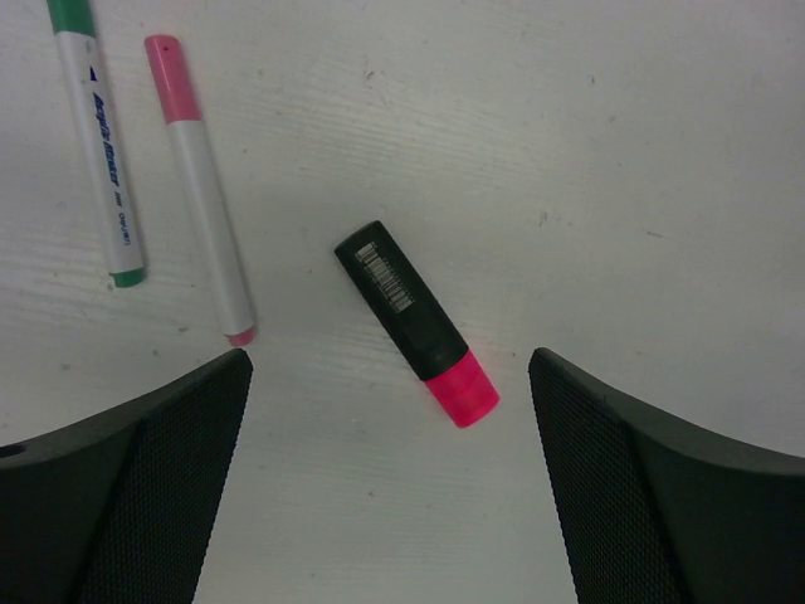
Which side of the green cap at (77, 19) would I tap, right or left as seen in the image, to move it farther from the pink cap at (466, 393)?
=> right
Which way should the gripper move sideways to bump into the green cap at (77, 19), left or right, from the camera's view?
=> left
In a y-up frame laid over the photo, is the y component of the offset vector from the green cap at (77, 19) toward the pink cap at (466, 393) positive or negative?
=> negative
